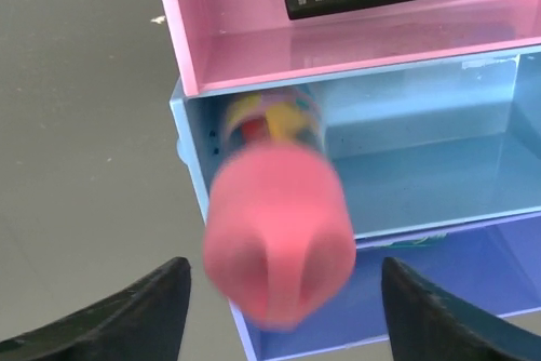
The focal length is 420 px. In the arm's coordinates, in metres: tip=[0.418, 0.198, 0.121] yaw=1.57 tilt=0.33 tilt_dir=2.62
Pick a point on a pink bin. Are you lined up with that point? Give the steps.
Pink bin: at (234, 37)
Spot straight below the gripper: (256, 144)
Error right in the picture ~ -0.008 m
Error up in the picture ~ 0.059 m
Picture right, in the arm's axes = (cos(yaw), sin(yaw)) = (cos(1.57), sin(1.57)) = (0.001, 1.000)
Picture up, in the arm's axes = (-sin(yaw), cos(yaw)) = (-1.000, 0.001)
Move = error right * picture right + error up * picture up = -0.008 * (0.001, 1.000) + 0.059 * (-1.000, 0.001) = (-0.059, -0.008) m
New position = tip + move = (0.418, 0.198) + (-0.059, -0.008) = (0.359, 0.190) m
Length of the move = sqrt((-0.059)**2 + (-0.008)**2) = 0.060 m
Lined up (within 0.02 m)? 0.060 >= 0.02, so no
